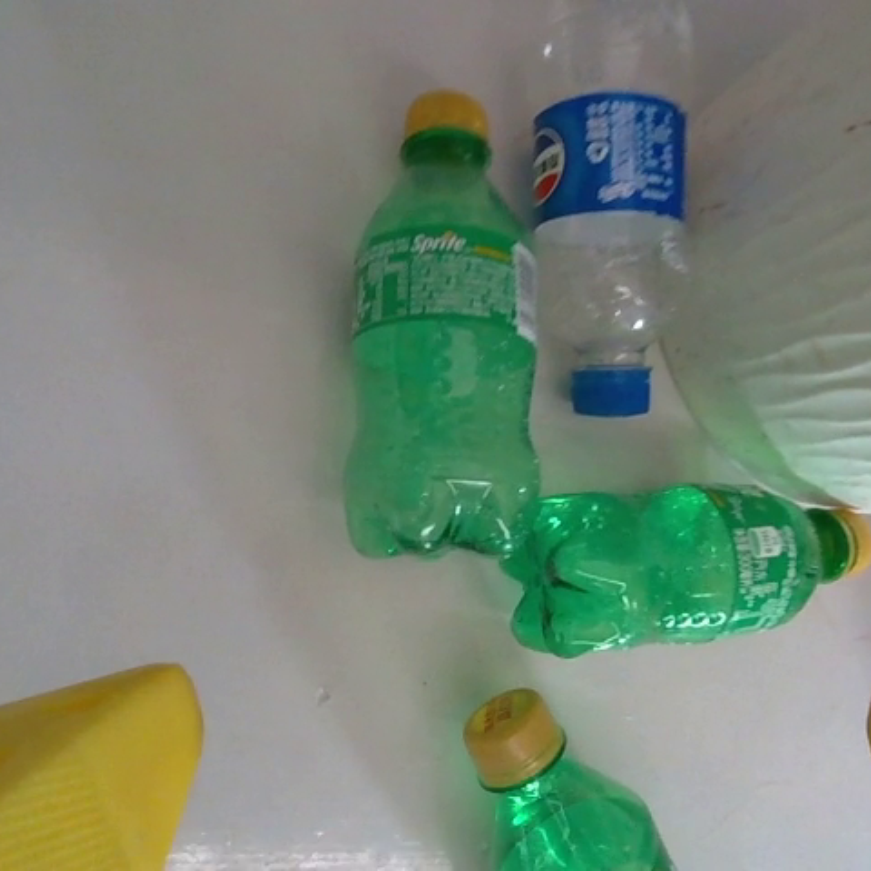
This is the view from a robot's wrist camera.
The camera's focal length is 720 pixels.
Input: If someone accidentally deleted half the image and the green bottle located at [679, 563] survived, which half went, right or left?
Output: left
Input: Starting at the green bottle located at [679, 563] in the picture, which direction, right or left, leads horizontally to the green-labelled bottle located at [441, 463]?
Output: left
